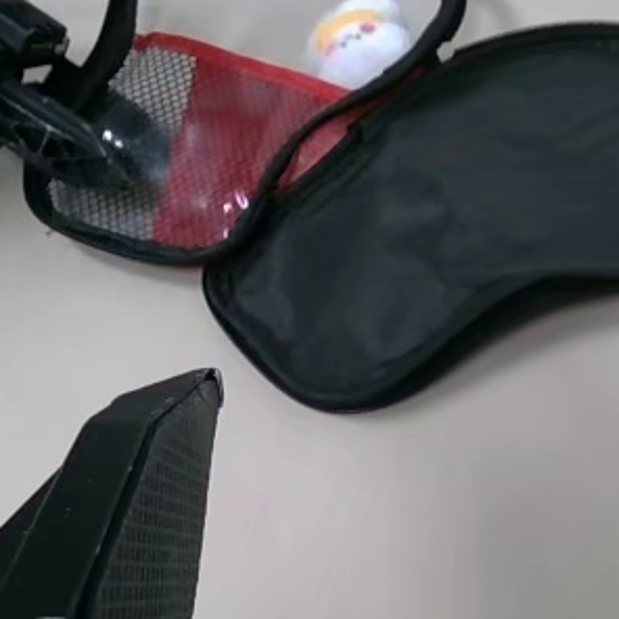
How far should the jaws open to grab the small white plush toy (mm)?
56 mm

Find the distance between the small white plush toy and the camera. Use mm.
416 mm

